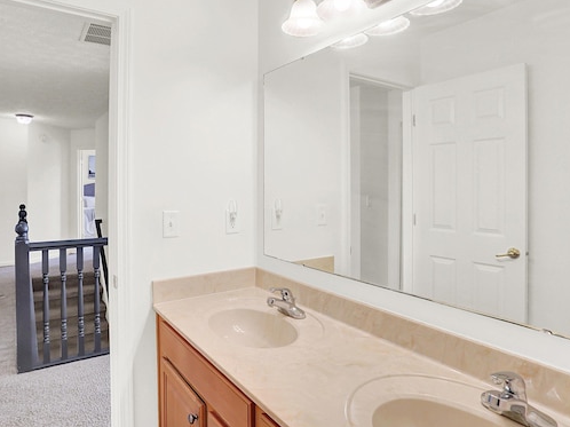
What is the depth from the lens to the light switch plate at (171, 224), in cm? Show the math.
Opposite edges: (170, 210), (170, 238)
Actual size parallel to the image plane ≈ 12.3 cm
Size in pixels = 238 - 210 = 28 px
Focal length ≈ 390 px
Distance from the camera = focal length * actual size / size in pixels = 390 * 12.3 / 28 = 171.3 cm
